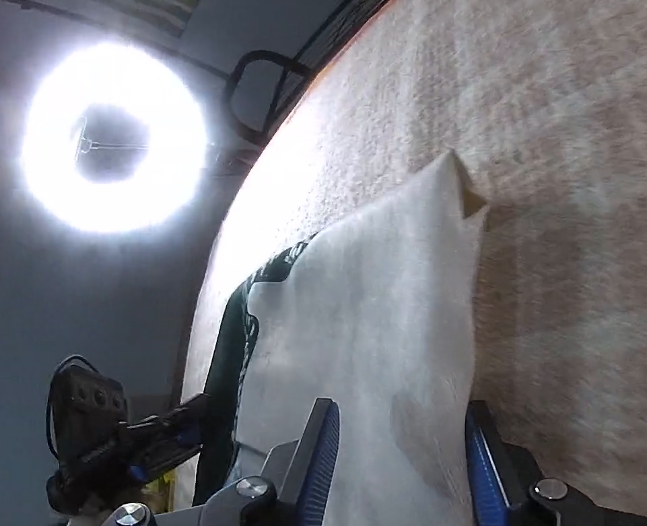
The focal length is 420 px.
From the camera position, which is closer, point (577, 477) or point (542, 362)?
point (577, 477)

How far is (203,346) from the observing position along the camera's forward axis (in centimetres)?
56.6

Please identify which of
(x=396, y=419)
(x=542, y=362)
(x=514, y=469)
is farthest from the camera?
(x=396, y=419)

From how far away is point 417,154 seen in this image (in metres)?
0.197

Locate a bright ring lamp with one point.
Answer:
[112, 137]

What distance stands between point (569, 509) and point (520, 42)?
178mm

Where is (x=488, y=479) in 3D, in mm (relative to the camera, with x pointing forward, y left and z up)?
(78, -36, -48)

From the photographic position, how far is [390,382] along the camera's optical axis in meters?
0.135

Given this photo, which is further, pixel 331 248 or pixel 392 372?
pixel 331 248

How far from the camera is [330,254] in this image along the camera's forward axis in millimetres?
198

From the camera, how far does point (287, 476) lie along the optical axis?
8.6 cm

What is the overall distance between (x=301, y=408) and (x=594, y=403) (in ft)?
0.435

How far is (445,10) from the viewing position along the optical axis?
22.3cm

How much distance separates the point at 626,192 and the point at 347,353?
12.0 centimetres

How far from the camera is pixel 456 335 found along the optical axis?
117 millimetres

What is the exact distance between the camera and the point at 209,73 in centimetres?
103.8

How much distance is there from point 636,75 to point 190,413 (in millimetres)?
332

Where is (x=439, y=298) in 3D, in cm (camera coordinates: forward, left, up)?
(12.4, -3.6, -1.1)
